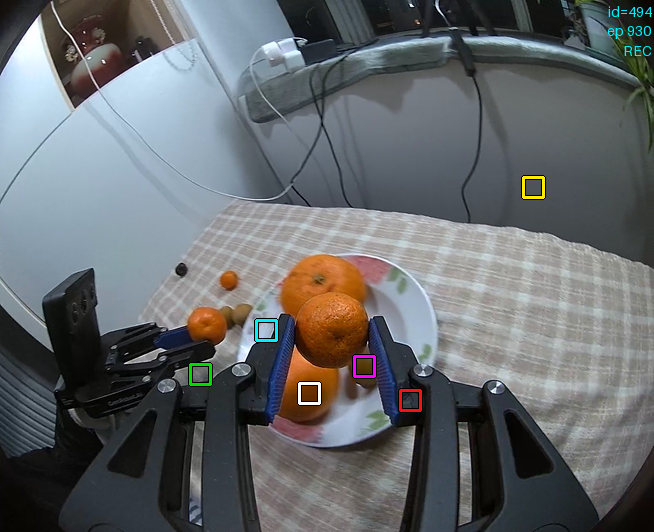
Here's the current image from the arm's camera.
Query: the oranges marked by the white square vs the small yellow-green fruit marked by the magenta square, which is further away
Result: small yellow-green fruit
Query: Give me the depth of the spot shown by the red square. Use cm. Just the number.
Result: 6.9
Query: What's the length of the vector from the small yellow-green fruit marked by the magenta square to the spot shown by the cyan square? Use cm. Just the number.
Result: 11.1
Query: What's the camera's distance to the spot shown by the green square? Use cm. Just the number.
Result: 25.5
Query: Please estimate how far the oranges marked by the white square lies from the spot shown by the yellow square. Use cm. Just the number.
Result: 42.1
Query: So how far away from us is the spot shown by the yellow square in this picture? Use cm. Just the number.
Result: 29.3
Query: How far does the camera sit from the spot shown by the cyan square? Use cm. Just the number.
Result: 24.1
